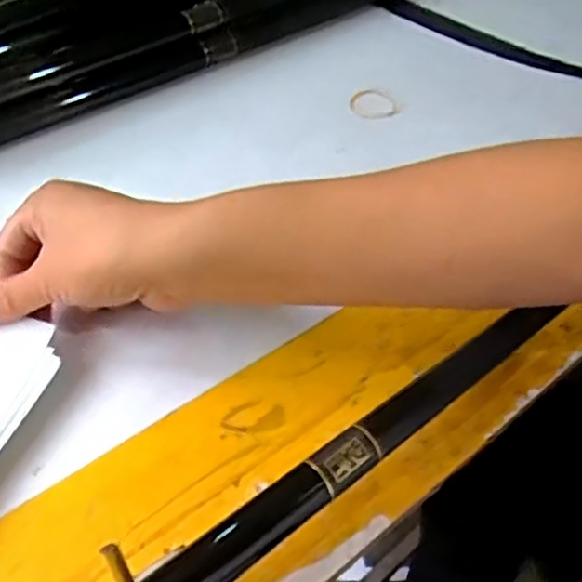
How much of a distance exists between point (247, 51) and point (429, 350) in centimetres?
32.4

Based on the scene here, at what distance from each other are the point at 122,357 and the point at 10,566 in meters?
0.116

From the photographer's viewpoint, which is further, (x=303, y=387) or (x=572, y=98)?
(x=572, y=98)

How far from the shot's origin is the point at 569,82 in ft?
1.853

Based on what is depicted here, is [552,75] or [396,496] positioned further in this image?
[552,75]

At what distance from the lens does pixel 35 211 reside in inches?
13.10

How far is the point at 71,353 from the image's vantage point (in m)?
0.365

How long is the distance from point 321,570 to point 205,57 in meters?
0.410

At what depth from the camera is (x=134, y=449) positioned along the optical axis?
0.328 metres

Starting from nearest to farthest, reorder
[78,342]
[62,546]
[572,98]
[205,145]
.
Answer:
[62,546] → [78,342] → [205,145] → [572,98]

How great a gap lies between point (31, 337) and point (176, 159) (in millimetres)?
191

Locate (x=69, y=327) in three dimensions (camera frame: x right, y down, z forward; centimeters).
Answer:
(-12.3, 2.1, 37.5)

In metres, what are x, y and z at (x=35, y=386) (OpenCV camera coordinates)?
(-0.127, 0.048, 0.336)

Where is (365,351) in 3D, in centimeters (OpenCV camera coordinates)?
(4.3, 3.5, 37.7)

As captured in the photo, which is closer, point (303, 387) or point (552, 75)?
point (303, 387)

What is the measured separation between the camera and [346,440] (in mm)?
296

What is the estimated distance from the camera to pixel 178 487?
31.8 centimetres

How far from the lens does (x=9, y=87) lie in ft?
1.540

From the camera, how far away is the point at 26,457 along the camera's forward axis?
0.324 meters

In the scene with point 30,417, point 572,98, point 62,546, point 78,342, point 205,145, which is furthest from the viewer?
point 572,98

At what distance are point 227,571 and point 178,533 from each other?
4.1cm

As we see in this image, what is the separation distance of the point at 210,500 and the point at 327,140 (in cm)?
29.6

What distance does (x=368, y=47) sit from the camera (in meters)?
0.571
